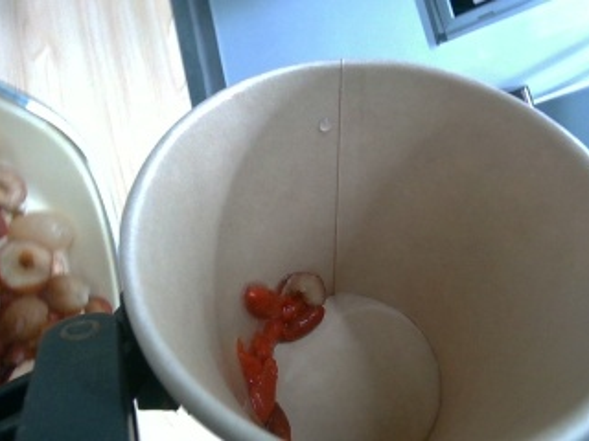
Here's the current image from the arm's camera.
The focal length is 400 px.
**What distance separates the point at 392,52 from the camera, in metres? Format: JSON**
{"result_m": 1.39}

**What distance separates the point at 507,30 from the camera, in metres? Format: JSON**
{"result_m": 1.25}

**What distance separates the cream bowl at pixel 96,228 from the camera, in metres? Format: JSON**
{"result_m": 0.17}

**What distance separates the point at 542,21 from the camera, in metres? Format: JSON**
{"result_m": 1.22}

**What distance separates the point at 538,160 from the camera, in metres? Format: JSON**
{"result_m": 0.08}

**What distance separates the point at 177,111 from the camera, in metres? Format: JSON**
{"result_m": 0.45}

